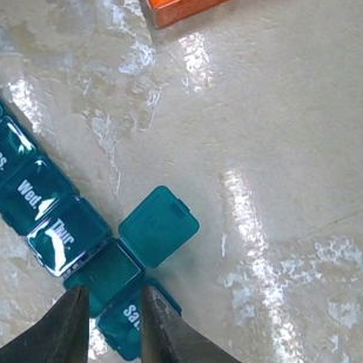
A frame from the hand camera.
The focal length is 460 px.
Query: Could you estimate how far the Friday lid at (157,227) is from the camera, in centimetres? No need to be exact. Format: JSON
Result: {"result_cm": 22}
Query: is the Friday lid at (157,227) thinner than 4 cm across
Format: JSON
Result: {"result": true}
